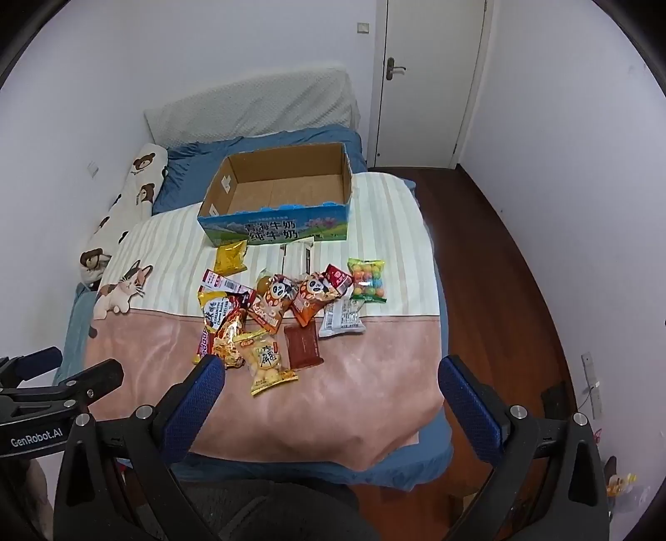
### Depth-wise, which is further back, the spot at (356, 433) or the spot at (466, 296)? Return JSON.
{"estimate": "spot at (466, 296)"}

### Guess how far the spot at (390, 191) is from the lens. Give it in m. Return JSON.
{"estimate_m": 0.732}

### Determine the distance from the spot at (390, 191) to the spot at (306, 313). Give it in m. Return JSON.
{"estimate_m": 0.454}

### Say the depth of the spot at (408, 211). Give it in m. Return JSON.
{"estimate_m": 0.680}

